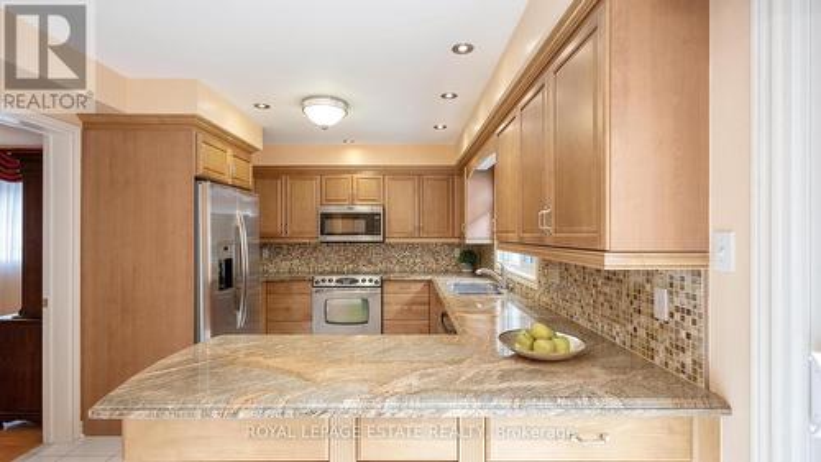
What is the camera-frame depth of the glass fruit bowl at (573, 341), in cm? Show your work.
Edges: (498, 341), (586, 349)
Real size across the view ≈ 32.9 cm
Size in the image = √((586 − 498)² + (349 − 341)²) = 88 px
Focal length ≈ 410 px
Depth = focal length × real size / size in the image = 410 × 32.9 / 88 = 153.3 cm
